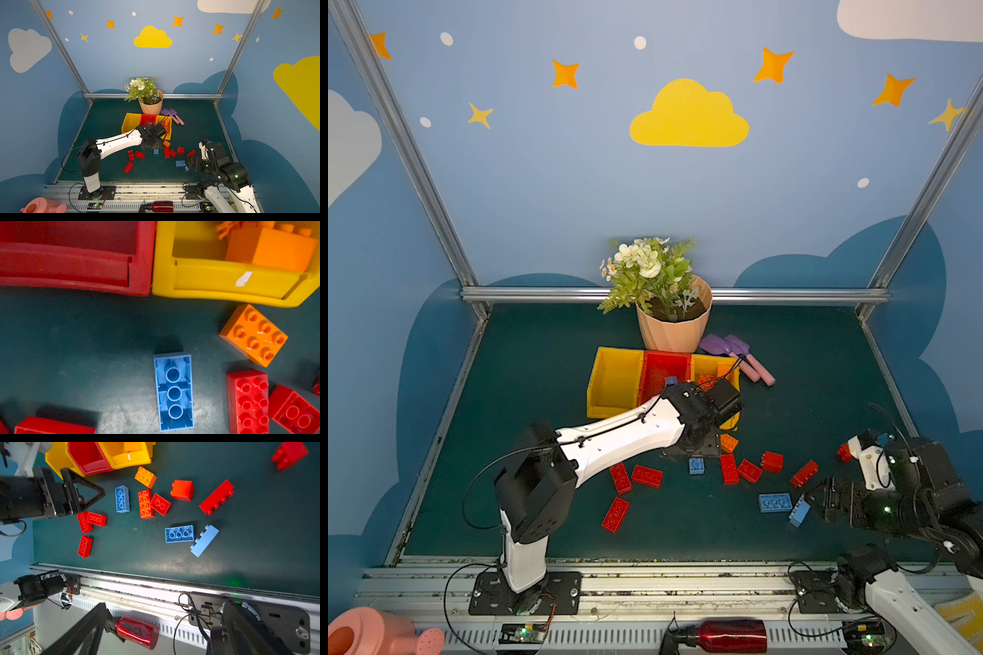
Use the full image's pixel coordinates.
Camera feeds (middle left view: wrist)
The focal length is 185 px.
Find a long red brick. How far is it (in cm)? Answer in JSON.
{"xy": [248, 406], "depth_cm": 17.4}
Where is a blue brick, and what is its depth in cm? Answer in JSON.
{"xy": [174, 393], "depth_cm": 17.2}
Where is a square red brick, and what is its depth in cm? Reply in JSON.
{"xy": [297, 414], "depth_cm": 17.9}
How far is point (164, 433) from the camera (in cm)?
19.5
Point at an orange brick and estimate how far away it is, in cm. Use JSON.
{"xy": [253, 334], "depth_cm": 16.6}
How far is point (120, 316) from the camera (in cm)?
17.3
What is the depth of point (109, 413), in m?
0.188
